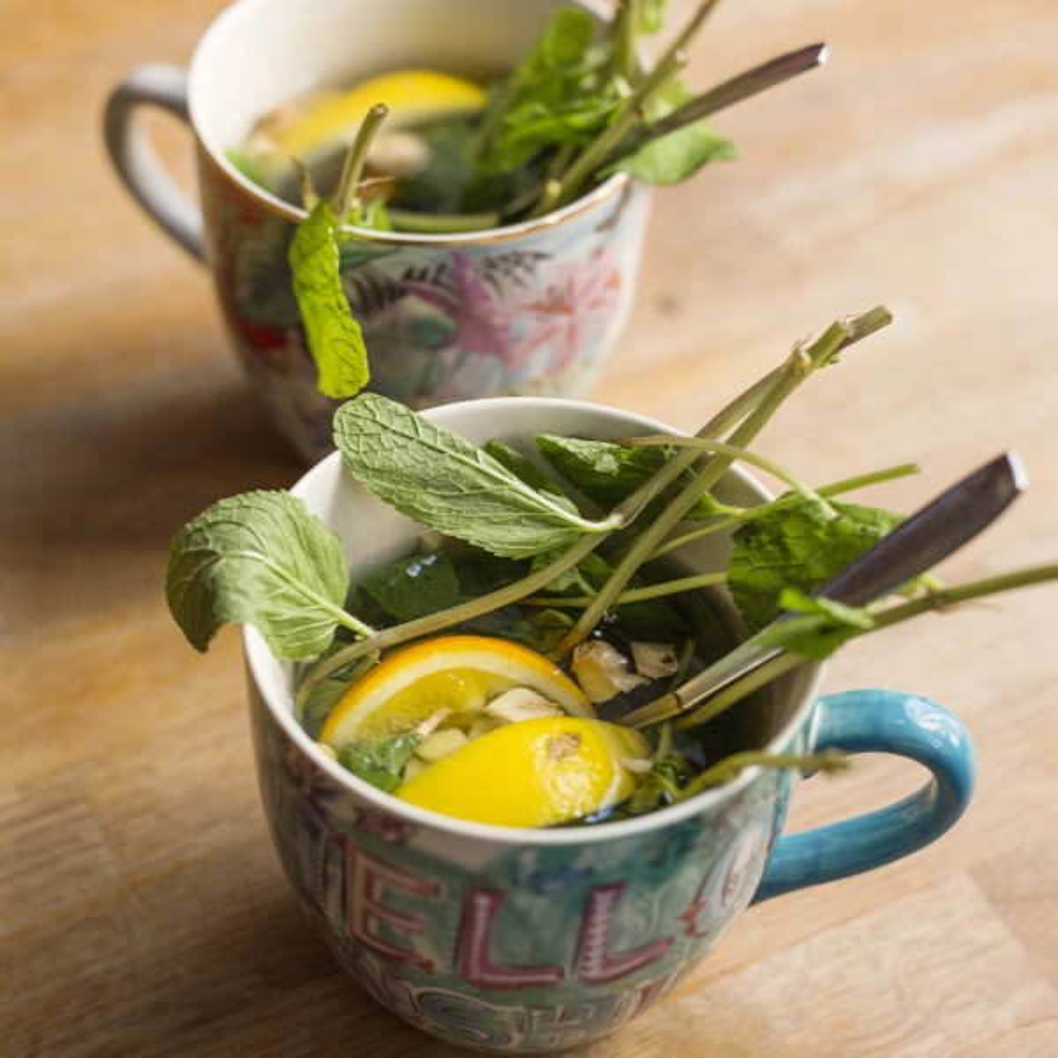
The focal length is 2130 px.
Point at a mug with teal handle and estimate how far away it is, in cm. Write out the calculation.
Pixel: (572, 886)
Edge pixels: (281, 849), (968, 785)
Span in the image = sqrt((968 - 281)**2 + (849 - 785)**2) = 690 px
Physical span ~ 11.5 cm
Distance from the camera = focal length * physical span / span in the image = 2130 * 11.5 / 690 = 35.5 cm
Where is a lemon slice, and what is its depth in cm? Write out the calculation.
Pixel: (445, 685)
Edge pixels: (328, 716), (558, 667)
Span in the image = sqrt((558 - 328)**2 + (716 - 667)**2) = 235 px
Physical span ~ 4.2 cm
Distance from the camera = focal length * physical span / span in the image = 2130 * 4.2 / 235 = 38.1 cm
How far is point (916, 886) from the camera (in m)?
0.439
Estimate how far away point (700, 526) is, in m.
0.402
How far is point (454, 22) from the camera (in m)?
0.537
